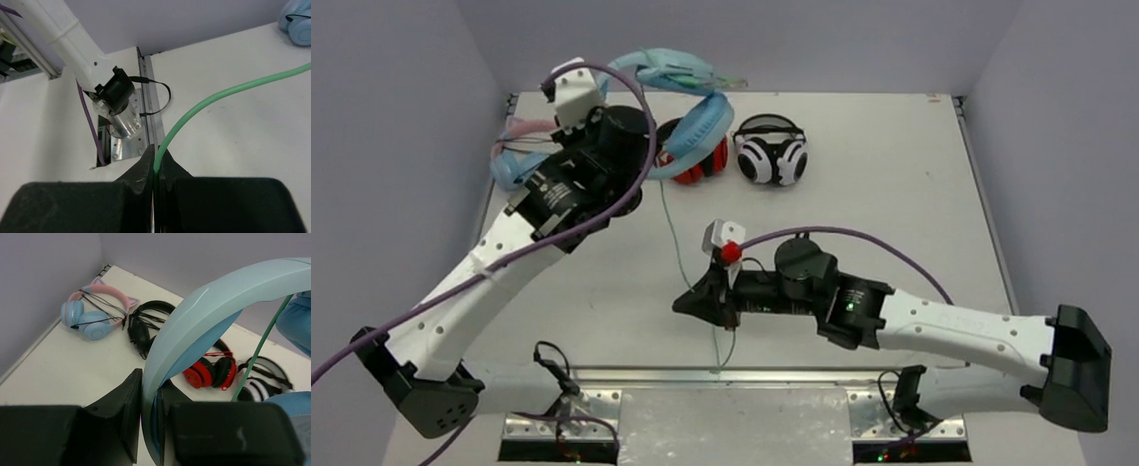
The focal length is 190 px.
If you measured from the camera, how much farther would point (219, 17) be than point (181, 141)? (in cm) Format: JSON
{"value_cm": 15.6}
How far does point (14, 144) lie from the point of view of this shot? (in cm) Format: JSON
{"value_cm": 52.6}
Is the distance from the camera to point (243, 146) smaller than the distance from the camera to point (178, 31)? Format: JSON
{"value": true}
